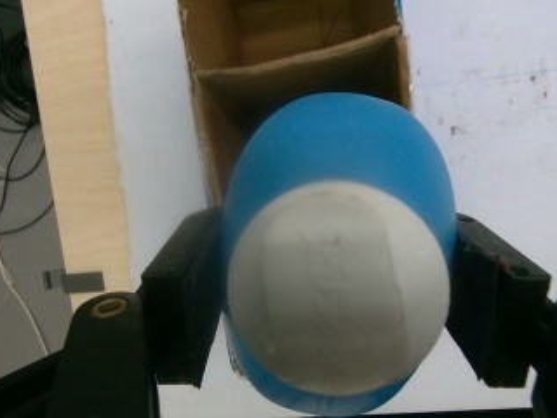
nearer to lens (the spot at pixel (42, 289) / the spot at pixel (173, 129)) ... the spot at pixel (173, 129)
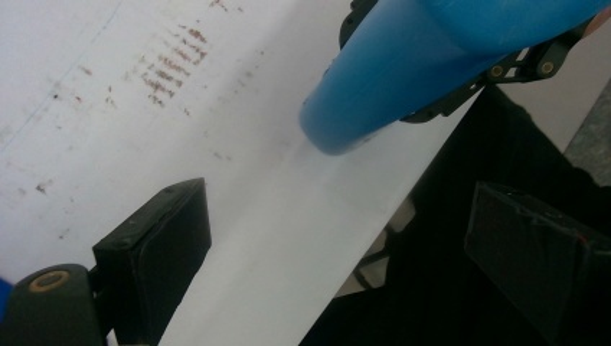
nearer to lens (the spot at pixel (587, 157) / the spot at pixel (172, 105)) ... the spot at pixel (172, 105)
